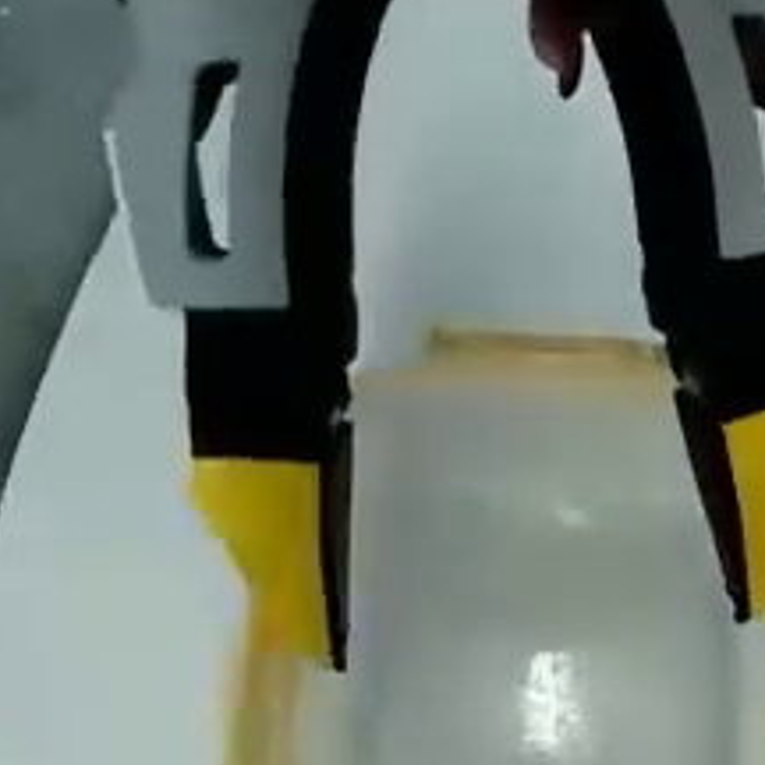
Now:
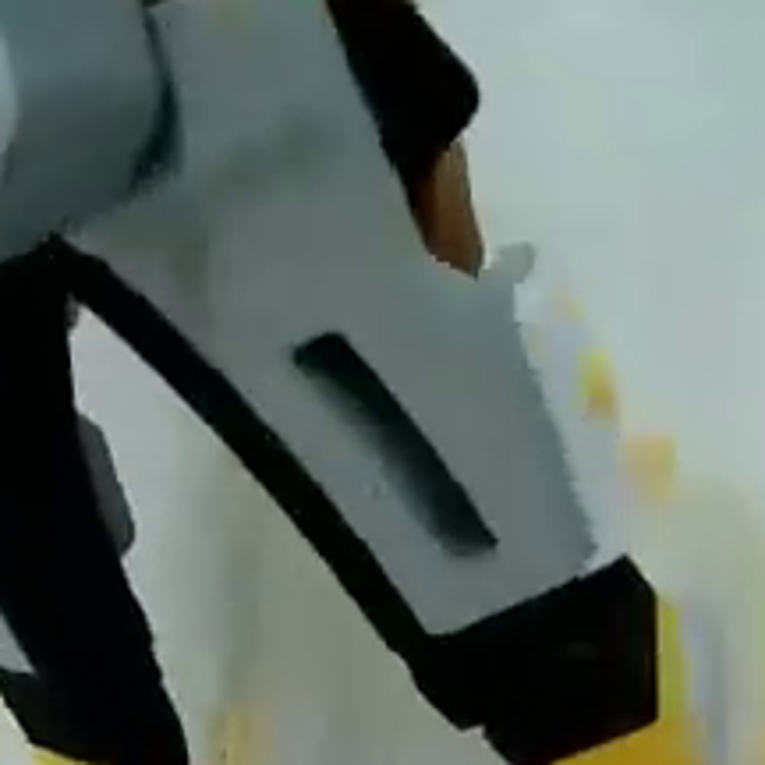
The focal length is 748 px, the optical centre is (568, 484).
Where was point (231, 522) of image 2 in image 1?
hidden
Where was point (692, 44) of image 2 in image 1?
hidden
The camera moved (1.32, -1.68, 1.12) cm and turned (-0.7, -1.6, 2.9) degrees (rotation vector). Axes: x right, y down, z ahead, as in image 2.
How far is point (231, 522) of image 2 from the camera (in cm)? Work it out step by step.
In image 1: hidden, so can't triangulate
Depth by eye ≈ 22.8 cm
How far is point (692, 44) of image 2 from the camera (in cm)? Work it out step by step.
In image 1: hidden, so can't triangulate
Depth by eye ≈ 32.1 cm
